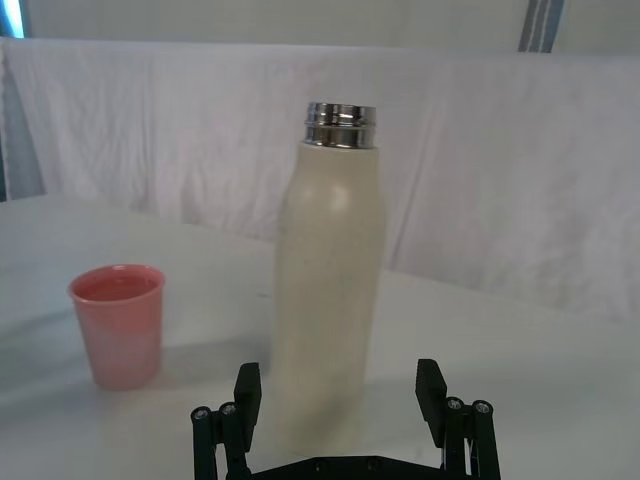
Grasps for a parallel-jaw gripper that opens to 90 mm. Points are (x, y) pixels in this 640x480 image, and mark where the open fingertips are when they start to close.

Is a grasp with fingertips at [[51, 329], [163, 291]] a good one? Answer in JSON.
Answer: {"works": true}

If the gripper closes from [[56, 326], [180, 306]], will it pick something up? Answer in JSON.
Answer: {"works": true}

